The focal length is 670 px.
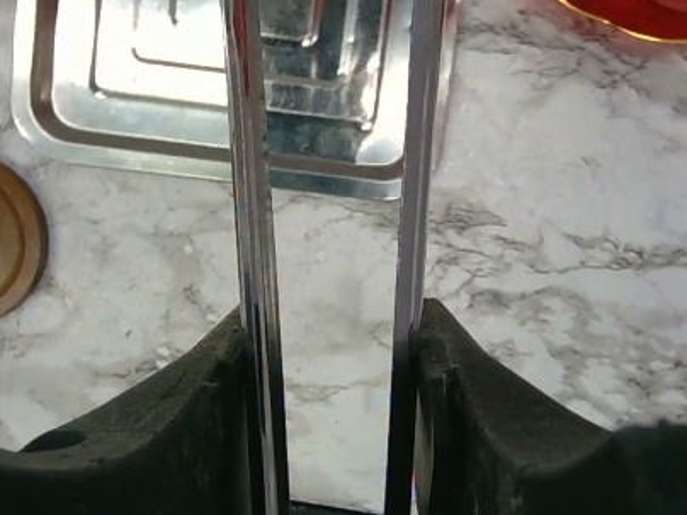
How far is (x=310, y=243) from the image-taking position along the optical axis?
424mm

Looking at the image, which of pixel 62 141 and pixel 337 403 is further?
pixel 337 403

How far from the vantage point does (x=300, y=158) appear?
41.4cm

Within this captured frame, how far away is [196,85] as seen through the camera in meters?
0.408

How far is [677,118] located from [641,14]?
0.231 feet

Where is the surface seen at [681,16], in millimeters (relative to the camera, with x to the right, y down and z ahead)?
(207, -148, 393)

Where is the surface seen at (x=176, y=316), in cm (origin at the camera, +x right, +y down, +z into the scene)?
(-10.5, 3.7, 42.9)

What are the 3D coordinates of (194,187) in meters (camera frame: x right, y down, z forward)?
(-0.092, -0.043, 0.417)

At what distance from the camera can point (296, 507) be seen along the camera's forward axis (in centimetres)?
45.0

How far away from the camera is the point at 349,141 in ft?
1.358

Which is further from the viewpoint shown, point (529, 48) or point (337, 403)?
point (337, 403)

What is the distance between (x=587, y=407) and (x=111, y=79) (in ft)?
1.213

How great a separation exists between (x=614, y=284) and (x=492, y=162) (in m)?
0.115

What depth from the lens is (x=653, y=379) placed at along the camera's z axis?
1.449ft

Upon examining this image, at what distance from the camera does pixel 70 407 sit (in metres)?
0.437

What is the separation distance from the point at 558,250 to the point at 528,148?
0.226 ft

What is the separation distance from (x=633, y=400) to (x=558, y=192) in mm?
150

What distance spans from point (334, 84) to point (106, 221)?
0.165m

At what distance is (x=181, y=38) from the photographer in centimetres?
40.3

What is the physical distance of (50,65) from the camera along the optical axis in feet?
1.319
